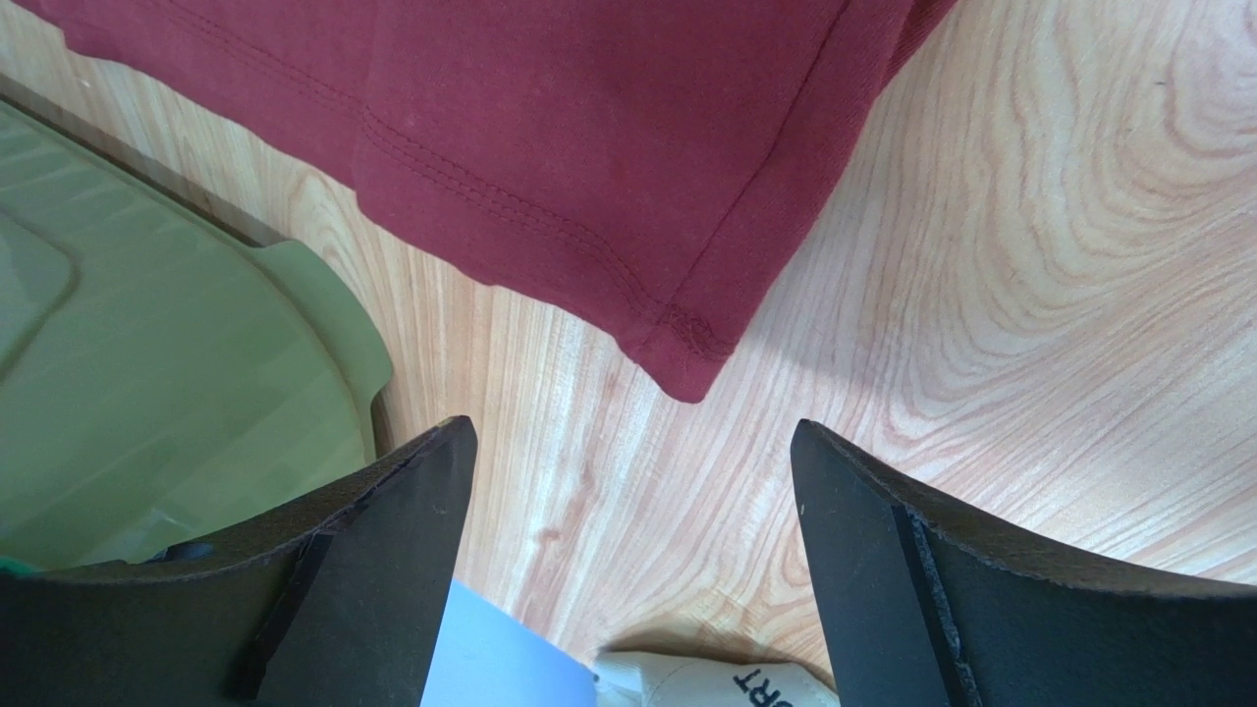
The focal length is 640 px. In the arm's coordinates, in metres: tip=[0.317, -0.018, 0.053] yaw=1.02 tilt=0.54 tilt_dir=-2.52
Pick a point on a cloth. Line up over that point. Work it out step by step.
Cloth: at (595, 143)
Spot straight below the gripper: (698, 360)
Offset right in the picture ≈ -0.032 m
Offset up in the picture ≈ 0.053 m
Picture right, in the arm's axes = (cos(yaw), sin(yaw)) = (cos(1.02), sin(1.02)) = (0.523, 0.852)
Picture up, in the arm's axes = (-sin(yaw), cos(yaw)) = (-0.852, 0.523)
Move = offset right × picture right + offset up × picture up = -0.032 × (0.523, 0.852) + 0.053 × (-0.852, 0.523) = (-0.062, 0.000) m
Goal = tip + move = (0.317, -0.018) + (-0.062, 0.000) = (0.255, -0.018) m
Distance to move = √((-0.062)² + 0.000²) = 0.062 m
Already lined up (within 0.02 m)? 0.062 ≥ 0.02, so no
